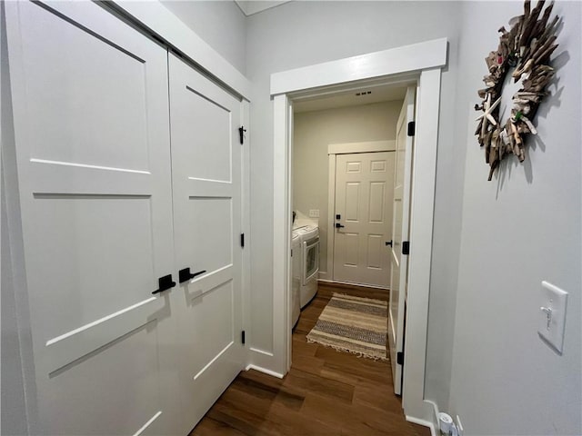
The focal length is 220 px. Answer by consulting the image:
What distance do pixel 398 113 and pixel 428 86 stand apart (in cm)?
218

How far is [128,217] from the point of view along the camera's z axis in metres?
0.95

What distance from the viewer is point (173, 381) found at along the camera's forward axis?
3.87 feet

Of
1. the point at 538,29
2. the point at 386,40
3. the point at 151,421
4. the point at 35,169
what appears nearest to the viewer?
the point at 538,29

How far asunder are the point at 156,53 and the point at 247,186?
2.97 feet

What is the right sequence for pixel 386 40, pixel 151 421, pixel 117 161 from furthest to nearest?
pixel 386 40 > pixel 151 421 > pixel 117 161

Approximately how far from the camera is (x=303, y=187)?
3.81m

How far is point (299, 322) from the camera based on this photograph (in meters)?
2.54

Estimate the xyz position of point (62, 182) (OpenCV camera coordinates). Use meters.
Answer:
(-0.76, -0.12, 0.74)

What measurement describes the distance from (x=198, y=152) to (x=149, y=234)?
534 mm

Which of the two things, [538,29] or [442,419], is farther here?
[442,419]

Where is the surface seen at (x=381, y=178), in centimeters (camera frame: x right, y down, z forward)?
(136, -59, 335)

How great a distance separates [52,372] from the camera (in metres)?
0.74

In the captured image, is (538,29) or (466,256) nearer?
(538,29)

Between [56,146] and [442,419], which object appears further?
[442,419]

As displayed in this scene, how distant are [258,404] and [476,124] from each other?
6.68ft

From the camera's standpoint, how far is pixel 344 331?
7.64 ft

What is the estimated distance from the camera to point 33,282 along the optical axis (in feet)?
2.24

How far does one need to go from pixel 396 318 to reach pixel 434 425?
592mm

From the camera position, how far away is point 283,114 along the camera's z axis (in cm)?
158

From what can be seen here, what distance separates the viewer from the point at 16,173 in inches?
25.5

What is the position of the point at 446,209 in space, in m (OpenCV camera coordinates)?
(0.88, -0.05, 1.27)

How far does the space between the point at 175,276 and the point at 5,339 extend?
22.6 inches
